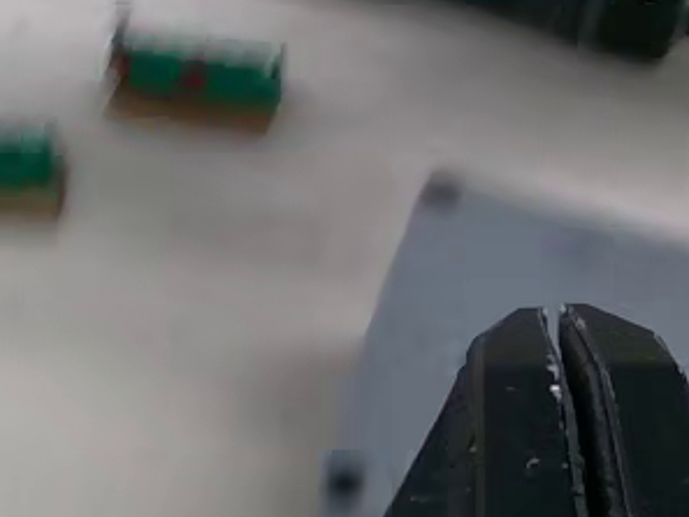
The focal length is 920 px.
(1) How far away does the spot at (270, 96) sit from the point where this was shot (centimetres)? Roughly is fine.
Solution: 26 centimetres
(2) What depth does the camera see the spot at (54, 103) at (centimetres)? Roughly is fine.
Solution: 26 centimetres
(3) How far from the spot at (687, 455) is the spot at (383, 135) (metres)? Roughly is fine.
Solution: 0.20 metres
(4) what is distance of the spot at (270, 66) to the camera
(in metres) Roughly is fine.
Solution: 0.26 metres
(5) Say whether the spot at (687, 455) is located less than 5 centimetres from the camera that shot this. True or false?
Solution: False
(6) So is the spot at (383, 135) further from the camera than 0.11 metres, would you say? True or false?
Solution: True
